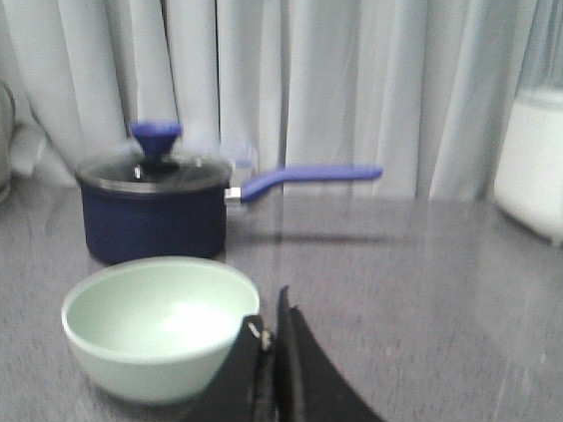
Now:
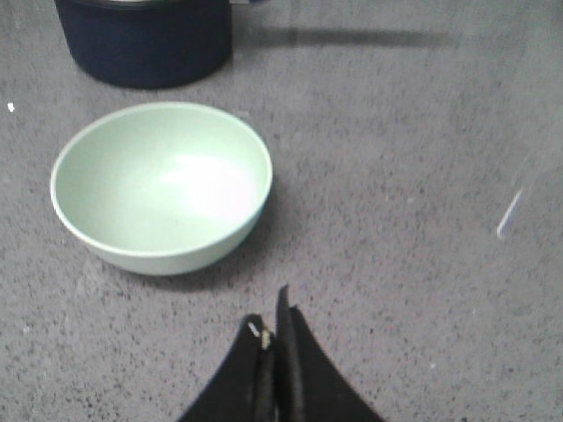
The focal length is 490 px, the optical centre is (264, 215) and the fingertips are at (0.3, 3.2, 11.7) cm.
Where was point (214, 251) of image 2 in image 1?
[203, 367]
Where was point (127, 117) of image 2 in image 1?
[134, 271]
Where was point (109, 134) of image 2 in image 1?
[116, 284]
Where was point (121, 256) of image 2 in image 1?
[119, 365]
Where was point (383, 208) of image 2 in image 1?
[364, 356]
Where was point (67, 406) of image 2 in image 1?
out of view
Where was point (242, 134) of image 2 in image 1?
[235, 285]
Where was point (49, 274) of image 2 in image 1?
[40, 413]
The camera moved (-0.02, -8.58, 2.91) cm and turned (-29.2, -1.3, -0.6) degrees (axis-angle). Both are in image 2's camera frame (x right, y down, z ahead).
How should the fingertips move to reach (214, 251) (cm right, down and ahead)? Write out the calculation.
Match in image 1: (203, 367)
Lens distortion: small
Corrected for the turn = (203, 367) rotated by (29.2, 1.3, 0.6) degrees = (216, 111)
Shift in y = 111 - 251 = -140 px
Pixels from centre = 111 - 215 = -104 px
Depth = (focal length * move down - pixels from centre * move ahead) / shift = (490 * (-8.58) - (-104) * 2.91) / (-140) = (-4204.2 - (-302.64)) / (-140) = -3901.56 / (-140) = 27.9 cm
Right of the camera = (x - centre x) * depth / focal length = (214 - 264) * 27.9 / 490 = -2.8 cm
Down from the camera = (y - centre y) * depth / focal length = (251 - 215) * 27.9 / 490 = 2.0 cm
Offset = (right, down, depth) - fingertips = (-2.8, 2.0, 27.9) - (0.3, 3.2, 11.7) = (-3.1, -1.2, 16.2) cm
If I closed now, would that point be between the fingertips? no
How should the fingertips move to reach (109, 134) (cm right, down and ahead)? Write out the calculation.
Match in image 1: (116, 284)
Lens distortion: small
Corrected for the turn = (116, 284) rotated by (29.2, 1.3, 0.6) degrees = (120, 24)
Shift in y = 24 - 134 = -110 px
Pixels from centre = 24 - 215 = -191 px
Depth = (focal length * move down - pixels from centre * move ahead) / shift = (490 * (-8.58) - (-191) * 2.91) / (-110) = (-4204.2 - (-555.81)) / (-110) = -3648.39 / (-110) = 33.2 cm
Right of the camera = (x - centre x) * depth / focal length = (109 - 264) * 33.2 / 490 = -10.5 cm
Down from the camera = (y - centre y) * depth / focal length = (134 - 215) * 33.2 / 490 = -5.5 cm
Offset = (right, down, depth) - fingertips = (-10.5, -5.5, 33.2) - (0.3, 3.2, 11.7) = (-10.8, -8.7, 21.5) cm
If I closed now, would that point be between the fingertips? no
